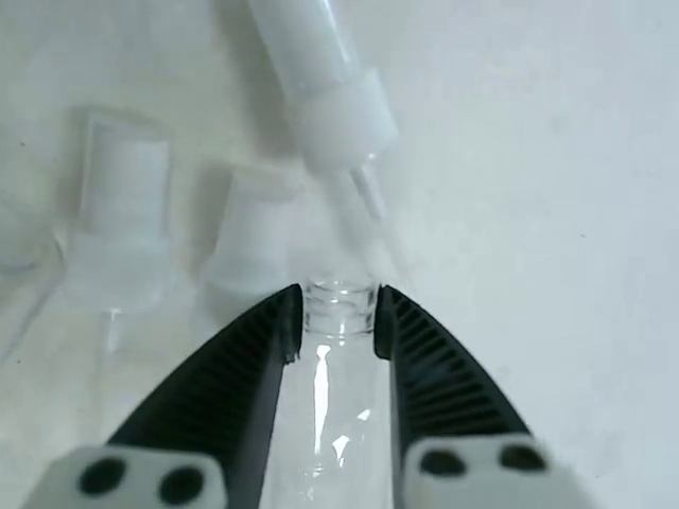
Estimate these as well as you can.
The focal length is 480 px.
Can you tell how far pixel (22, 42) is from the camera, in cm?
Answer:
11.4 centimetres
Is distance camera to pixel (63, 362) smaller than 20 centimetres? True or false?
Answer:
True
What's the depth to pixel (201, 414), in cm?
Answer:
9.1 centimetres
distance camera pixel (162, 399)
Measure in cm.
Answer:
9.3 centimetres
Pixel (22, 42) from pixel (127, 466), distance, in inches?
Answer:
4.0 inches
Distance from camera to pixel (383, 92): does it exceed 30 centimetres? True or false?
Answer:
False
